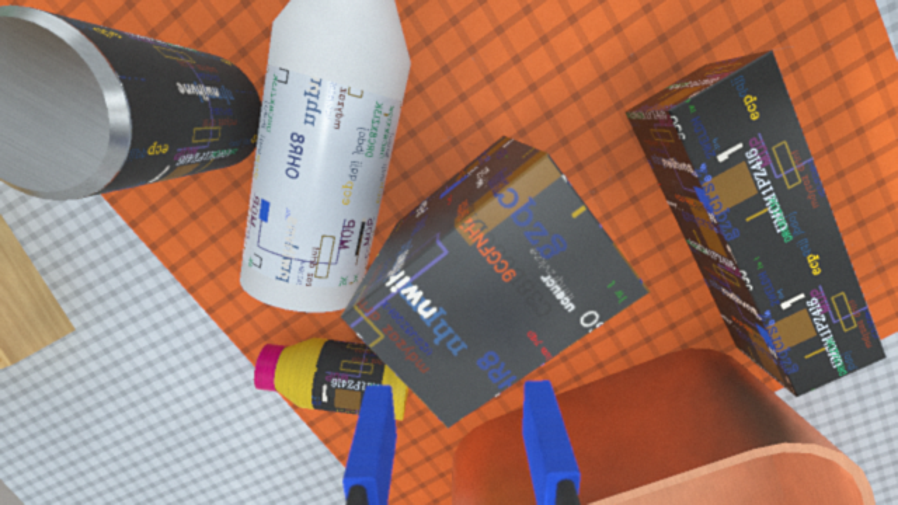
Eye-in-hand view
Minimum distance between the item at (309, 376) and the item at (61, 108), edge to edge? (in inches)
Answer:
4.5 in
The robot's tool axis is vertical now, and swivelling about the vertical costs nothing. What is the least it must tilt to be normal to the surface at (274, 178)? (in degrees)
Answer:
25°
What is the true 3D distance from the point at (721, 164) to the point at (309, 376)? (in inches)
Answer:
10.1 in
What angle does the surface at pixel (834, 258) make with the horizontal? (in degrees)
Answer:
0°
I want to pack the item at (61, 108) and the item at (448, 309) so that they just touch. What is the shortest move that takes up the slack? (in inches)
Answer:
3.8 in
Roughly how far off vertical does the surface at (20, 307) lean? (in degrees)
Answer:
0°
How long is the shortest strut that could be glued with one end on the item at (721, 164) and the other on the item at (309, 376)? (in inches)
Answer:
7.4 in
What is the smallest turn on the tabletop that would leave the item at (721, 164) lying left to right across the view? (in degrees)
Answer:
59°
